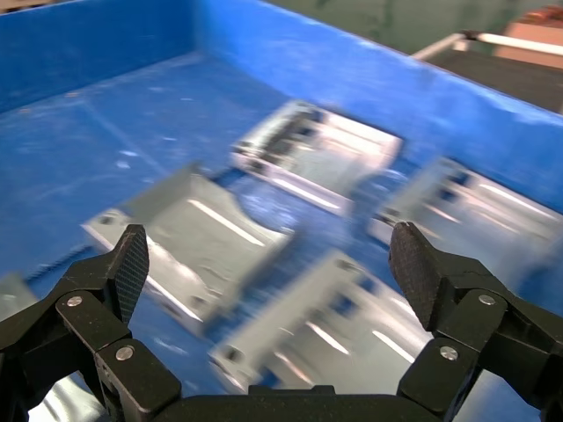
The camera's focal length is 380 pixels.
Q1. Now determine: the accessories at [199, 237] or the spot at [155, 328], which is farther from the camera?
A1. the accessories at [199, 237]

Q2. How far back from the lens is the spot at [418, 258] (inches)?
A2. 5.5 inches

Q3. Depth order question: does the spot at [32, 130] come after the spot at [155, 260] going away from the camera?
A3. yes

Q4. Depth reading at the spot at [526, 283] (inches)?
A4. 10.5 inches

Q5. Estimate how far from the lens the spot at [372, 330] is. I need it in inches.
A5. 9.5 inches

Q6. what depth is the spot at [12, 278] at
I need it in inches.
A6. 9.2 inches

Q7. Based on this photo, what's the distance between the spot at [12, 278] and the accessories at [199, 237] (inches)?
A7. 5.0 inches

